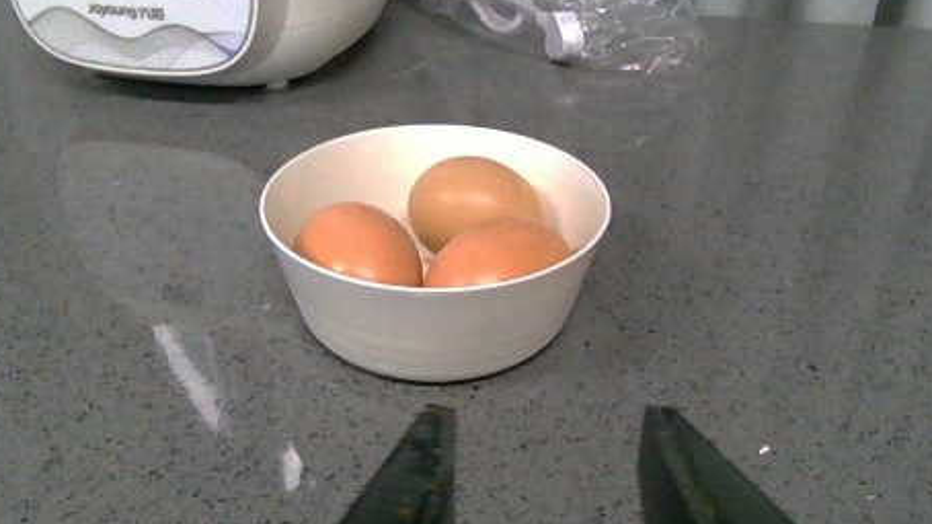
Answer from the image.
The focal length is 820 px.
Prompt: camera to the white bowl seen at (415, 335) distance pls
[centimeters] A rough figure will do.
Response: 25 cm

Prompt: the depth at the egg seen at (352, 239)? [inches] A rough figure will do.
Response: 11 in

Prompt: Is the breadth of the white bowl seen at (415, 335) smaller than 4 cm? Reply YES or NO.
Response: NO

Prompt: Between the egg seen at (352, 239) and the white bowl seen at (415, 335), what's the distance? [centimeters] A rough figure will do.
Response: 4 cm

